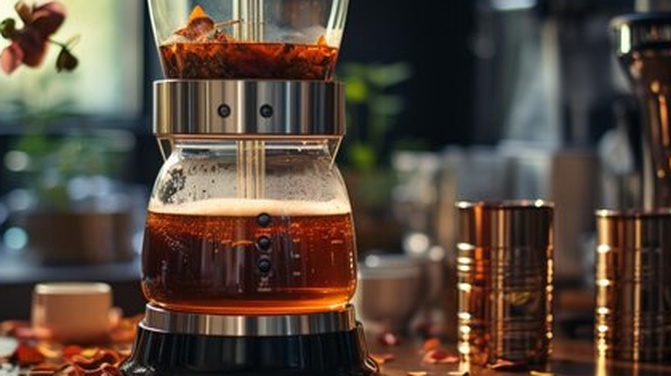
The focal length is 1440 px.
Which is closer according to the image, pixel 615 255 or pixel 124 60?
pixel 615 255

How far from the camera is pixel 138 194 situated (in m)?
3.51

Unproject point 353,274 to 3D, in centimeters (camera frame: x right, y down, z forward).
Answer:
(2, 8, 138)

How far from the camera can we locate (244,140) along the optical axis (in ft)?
4.38

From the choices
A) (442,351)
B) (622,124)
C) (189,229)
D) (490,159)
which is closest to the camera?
(189,229)

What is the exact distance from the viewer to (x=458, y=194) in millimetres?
3189

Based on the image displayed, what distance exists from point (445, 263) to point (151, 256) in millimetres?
613

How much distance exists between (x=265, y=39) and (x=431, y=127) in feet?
9.05

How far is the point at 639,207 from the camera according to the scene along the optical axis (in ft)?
6.19

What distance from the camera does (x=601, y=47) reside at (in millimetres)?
3236

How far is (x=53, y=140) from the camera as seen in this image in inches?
143

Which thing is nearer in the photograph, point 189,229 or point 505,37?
point 189,229

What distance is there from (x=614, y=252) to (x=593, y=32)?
1773 millimetres

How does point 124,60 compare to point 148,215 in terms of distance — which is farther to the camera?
point 124,60

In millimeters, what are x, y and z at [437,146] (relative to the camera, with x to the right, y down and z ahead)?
(290, -118, 4101)

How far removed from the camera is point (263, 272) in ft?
4.31

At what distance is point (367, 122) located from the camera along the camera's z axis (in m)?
4.04

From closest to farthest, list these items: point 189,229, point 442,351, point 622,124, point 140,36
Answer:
point 189,229
point 442,351
point 622,124
point 140,36

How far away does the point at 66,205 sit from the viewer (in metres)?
3.21

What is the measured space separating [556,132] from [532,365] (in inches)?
71.2

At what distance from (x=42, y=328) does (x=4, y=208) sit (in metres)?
1.75

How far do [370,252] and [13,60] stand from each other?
1699mm

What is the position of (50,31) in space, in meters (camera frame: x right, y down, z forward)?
(-0.27, -0.15, 1.36)
